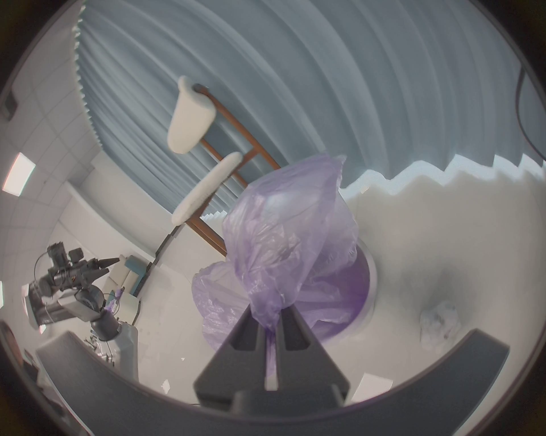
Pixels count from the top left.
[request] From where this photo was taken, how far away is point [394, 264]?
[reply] Roughly 13.5 in.
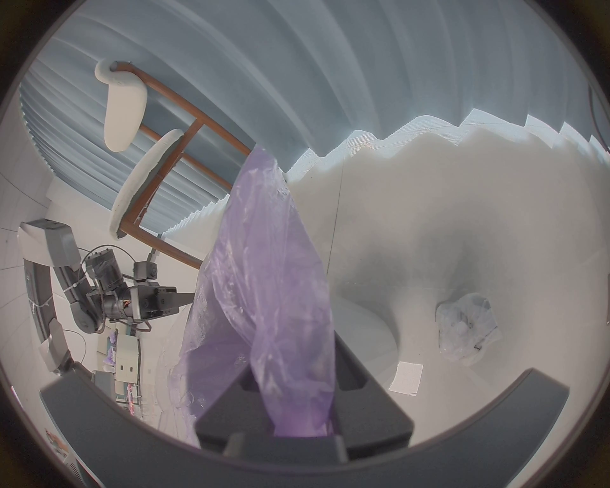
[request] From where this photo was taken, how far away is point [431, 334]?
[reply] Roughly 8.4 in.
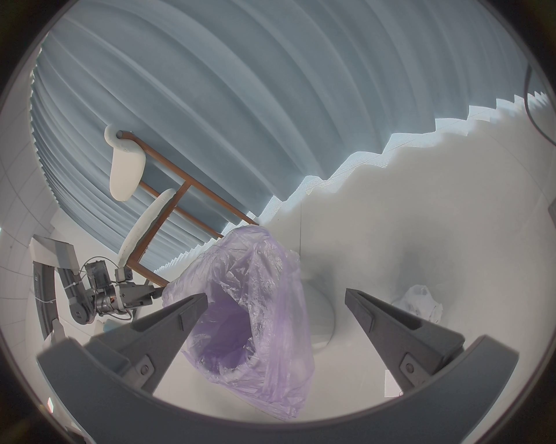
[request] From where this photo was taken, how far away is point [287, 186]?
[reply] Roughly 25.4 in.
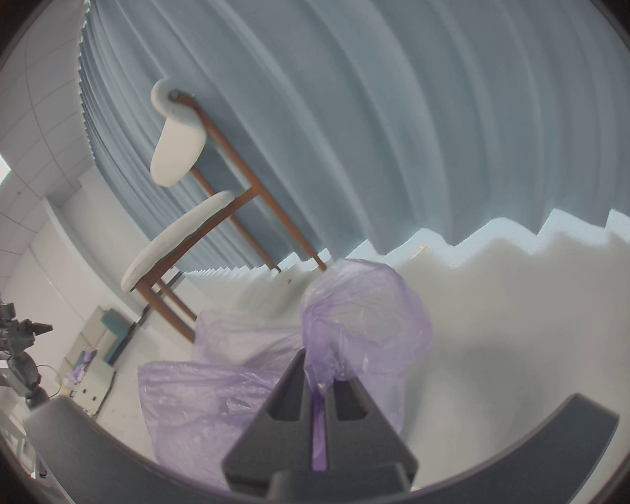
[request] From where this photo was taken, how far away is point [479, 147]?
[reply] Roughly 11.0 in.
